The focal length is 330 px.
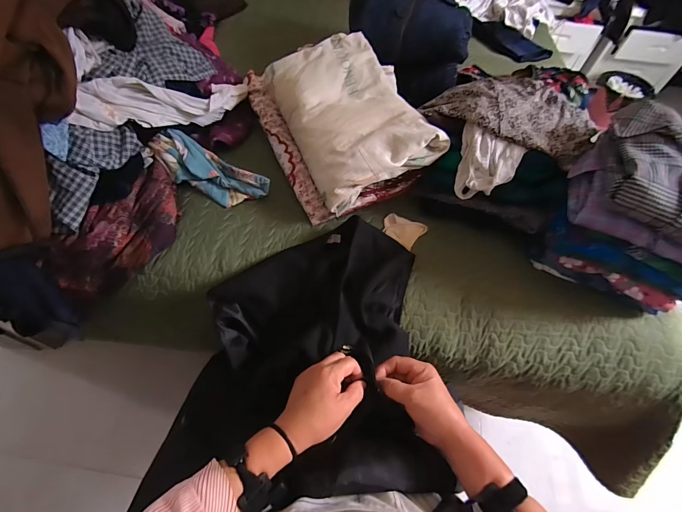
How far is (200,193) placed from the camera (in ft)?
2.261

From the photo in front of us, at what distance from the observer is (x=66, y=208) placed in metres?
0.576

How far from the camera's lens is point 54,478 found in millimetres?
1191

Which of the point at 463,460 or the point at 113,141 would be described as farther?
the point at 113,141

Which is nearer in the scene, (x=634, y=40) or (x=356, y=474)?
(x=356, y=474)

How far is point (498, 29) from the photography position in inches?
46.10

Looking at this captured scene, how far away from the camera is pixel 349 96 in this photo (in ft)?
2.324

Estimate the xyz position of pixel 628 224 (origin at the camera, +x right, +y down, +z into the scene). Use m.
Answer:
(0.426, -0.046, 0.495)

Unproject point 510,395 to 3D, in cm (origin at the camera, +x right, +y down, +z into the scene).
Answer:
(32.7, 26.9, 64.4)

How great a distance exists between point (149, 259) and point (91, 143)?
0.231 meters

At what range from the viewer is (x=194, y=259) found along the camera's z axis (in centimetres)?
62.0

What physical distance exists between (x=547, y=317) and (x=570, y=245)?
0.135 meters

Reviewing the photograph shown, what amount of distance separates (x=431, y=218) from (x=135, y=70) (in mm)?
670

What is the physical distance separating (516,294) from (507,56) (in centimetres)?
84.3

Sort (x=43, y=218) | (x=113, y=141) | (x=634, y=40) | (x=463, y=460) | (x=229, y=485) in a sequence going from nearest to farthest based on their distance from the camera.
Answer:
(x=229, y=485) → (x=463, y=460) → (x=43, y=218) → (x=113, y=141) → (x=634, y=40)

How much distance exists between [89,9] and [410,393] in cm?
83.7

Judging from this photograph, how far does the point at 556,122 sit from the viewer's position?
1.960ft

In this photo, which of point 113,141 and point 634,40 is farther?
point 634,40

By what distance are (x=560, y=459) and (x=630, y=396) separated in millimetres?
537

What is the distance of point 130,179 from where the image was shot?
656mm

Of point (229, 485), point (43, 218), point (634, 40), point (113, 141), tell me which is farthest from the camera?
point (634, 40)

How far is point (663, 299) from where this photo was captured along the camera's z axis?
0.557m

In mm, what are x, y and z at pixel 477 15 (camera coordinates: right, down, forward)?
(493, -865, 1203)
